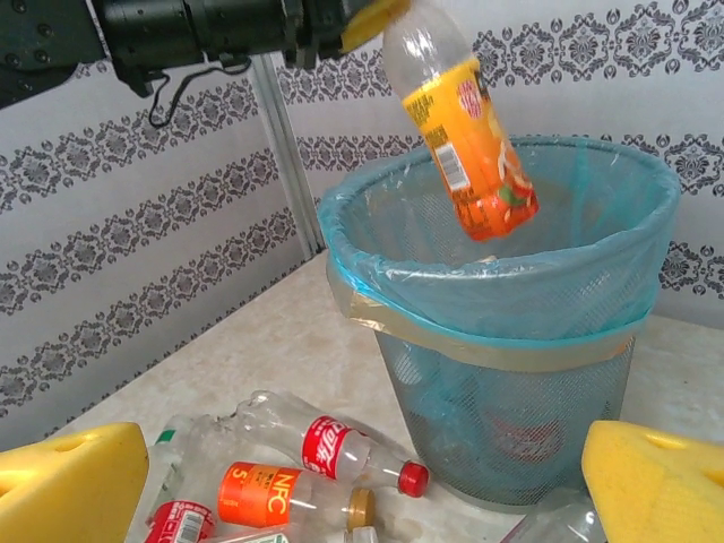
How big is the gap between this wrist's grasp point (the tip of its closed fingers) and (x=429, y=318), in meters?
0.205

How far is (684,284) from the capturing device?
56.4cm

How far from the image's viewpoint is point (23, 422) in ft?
2.230

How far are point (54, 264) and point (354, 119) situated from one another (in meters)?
0.535

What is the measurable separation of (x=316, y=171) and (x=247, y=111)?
17.5cm

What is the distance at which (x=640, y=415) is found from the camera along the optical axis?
472 millimetres

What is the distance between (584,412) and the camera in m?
0.344

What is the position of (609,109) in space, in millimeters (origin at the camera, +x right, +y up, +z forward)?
(291, 197, 520)

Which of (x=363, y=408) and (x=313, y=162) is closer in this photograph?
(x=363, y=408)

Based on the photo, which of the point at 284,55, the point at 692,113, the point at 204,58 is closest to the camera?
the point at 204,58

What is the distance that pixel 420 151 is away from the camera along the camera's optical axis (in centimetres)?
46.5

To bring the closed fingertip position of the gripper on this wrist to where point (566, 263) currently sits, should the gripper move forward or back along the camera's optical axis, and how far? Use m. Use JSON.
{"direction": "forward", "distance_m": 0.158}

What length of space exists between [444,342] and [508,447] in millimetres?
143

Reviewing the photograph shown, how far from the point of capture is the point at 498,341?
11.29 inches

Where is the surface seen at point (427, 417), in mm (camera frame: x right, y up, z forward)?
(58, -127, 399)

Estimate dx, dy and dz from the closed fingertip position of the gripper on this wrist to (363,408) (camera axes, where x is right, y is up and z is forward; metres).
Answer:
(0.001, -0.134, 0.474)

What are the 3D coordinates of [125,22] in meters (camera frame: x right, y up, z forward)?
(-0.141, 0.151, 0.261)

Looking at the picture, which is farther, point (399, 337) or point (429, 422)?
point (429, 422)

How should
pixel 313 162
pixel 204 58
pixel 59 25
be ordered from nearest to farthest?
pixel 59 25
pixel 204 58
pixel 313 162

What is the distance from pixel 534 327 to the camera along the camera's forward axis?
27.8 cm

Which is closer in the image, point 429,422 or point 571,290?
point 571,290

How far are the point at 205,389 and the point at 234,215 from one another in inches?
14.37

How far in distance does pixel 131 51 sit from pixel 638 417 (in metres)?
0.561

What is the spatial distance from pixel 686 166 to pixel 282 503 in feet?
1.848

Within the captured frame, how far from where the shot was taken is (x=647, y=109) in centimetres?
49.5

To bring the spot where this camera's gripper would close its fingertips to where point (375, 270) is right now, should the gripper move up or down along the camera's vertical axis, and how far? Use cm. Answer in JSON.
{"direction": "up", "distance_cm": 3.9}

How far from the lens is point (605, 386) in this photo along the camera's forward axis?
13.09 inches
